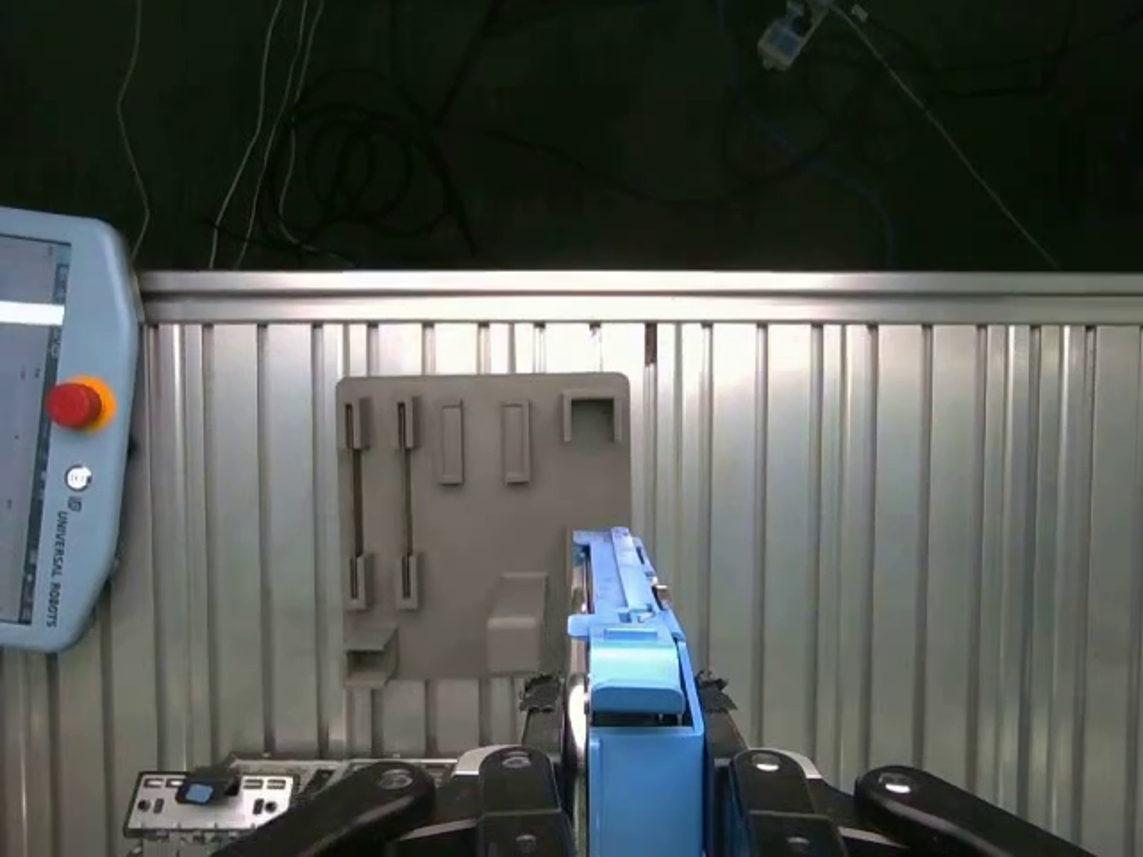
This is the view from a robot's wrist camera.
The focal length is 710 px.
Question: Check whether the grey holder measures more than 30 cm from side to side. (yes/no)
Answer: no

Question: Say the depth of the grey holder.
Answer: 49.7 cm

